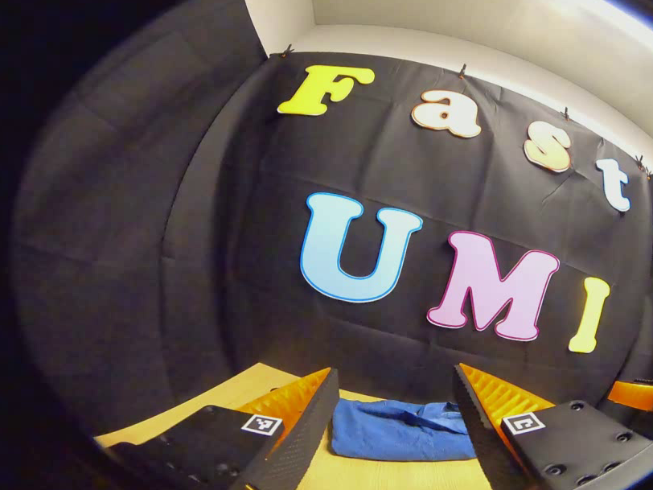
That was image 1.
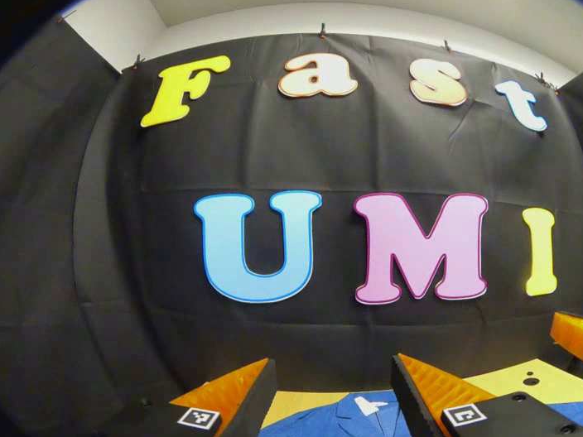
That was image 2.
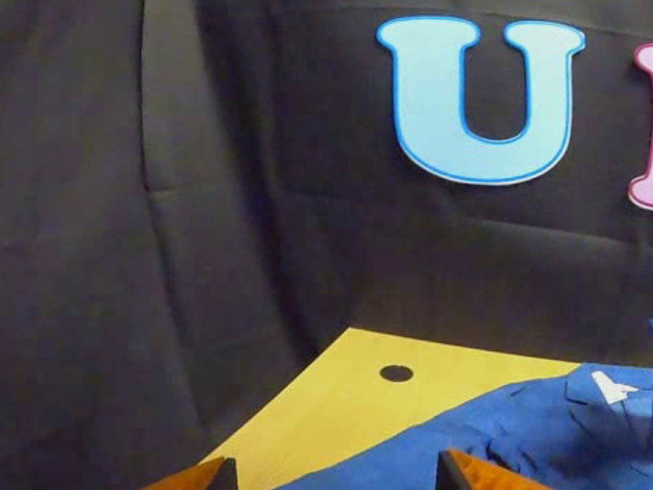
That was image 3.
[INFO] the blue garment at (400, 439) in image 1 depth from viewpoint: 0.408 m.
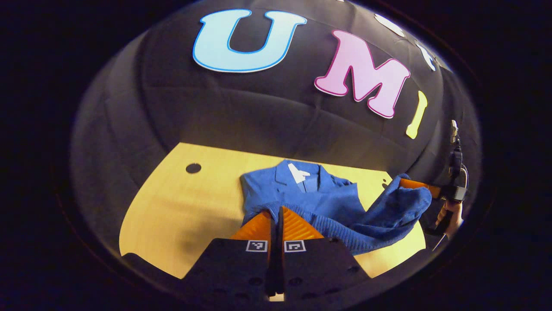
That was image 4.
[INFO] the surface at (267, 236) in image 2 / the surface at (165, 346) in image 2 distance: 0.505 m.
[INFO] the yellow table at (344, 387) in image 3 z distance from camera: 0.597 m.
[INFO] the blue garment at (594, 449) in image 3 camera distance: 0.428 m.
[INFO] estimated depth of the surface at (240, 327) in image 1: 0.753 m.
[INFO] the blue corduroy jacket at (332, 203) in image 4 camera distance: 0.372 m.
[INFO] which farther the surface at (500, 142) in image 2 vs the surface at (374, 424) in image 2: The surface at (500, 142) in image 2.
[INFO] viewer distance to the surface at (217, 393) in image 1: 0.502 m.
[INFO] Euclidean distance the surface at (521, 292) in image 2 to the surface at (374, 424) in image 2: 0.564 m.
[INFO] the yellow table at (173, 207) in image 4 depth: 0.267 m.
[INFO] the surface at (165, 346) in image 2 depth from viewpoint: 0.654 m.
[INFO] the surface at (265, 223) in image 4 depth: 0.107 m.
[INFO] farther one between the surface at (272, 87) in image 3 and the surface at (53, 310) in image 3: The surface at (272, 87) in image 3.
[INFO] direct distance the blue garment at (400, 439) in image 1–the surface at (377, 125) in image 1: 1.002 m.
